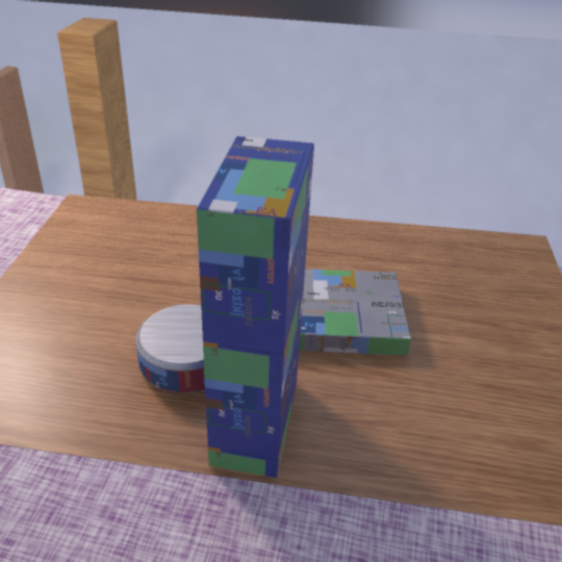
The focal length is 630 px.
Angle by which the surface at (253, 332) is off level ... 90 deg
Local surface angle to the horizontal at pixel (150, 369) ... 90 deg
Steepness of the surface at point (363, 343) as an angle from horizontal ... 90 deg
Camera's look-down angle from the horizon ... 37 deg
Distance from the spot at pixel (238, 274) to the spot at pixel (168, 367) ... 18 centimetres
